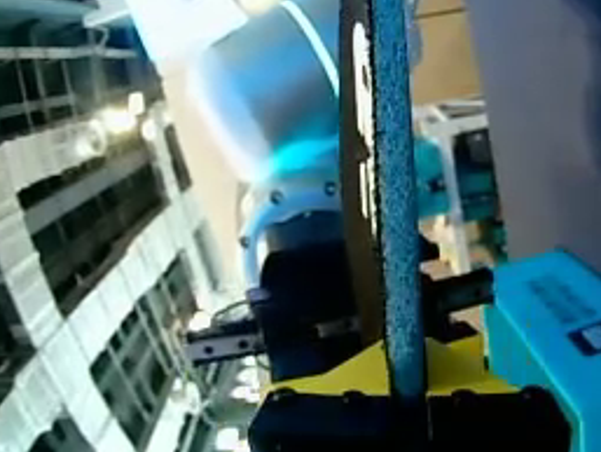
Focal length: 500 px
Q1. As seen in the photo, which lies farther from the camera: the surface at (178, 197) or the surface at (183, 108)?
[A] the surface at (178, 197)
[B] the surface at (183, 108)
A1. A

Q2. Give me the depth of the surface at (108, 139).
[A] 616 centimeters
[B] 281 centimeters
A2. A

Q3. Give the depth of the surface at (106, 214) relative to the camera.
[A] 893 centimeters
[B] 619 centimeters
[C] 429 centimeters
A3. B

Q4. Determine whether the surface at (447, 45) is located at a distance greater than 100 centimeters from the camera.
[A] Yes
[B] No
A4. A

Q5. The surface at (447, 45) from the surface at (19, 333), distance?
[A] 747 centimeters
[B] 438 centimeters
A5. B

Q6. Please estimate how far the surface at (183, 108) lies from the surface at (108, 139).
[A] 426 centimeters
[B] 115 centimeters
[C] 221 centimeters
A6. A

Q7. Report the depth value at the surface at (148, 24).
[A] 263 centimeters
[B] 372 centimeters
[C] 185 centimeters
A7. C

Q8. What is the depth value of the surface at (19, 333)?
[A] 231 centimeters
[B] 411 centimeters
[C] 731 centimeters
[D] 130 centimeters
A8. B

